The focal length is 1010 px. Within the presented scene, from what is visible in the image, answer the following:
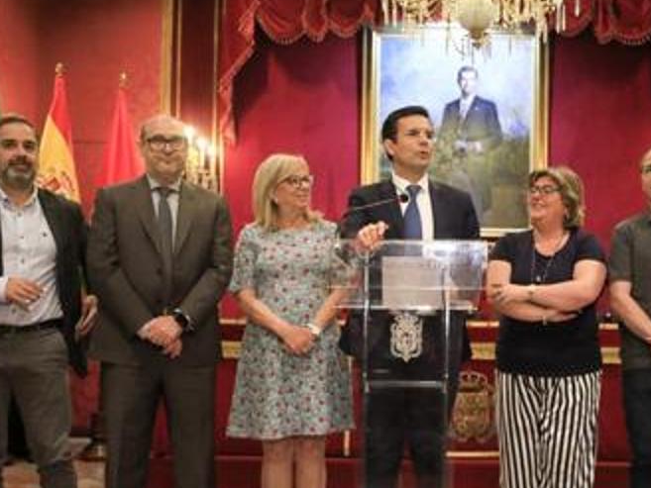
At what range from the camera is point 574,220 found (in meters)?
3.40

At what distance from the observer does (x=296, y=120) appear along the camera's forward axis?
7.83 m

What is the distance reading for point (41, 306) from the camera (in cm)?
335

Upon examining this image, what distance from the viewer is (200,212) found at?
3363 millimetres

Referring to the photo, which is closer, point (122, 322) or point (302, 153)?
point (122, 322)

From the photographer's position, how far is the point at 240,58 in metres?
7.42

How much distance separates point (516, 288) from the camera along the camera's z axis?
10.7 ft

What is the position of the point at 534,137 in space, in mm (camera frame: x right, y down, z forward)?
(1575, -809, 7511)

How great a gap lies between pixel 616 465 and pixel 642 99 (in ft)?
11.5

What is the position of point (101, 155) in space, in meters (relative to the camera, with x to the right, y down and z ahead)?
(-1.72, -0.68, 8.01)

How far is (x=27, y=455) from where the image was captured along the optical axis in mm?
6783

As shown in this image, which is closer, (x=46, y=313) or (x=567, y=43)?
(x=46, y=313)

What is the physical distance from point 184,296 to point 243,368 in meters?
0.38

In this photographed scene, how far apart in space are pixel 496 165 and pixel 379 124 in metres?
0.94

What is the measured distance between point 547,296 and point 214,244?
1.11m

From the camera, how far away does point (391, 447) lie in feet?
9.16

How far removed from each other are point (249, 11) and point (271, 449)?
4.64 metres

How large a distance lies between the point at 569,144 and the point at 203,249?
16.0ft

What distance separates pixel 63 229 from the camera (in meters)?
3.44

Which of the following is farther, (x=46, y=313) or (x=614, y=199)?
(x=614, y=199)

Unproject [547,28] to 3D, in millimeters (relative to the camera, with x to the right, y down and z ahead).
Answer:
(1577, -1537, 7094)
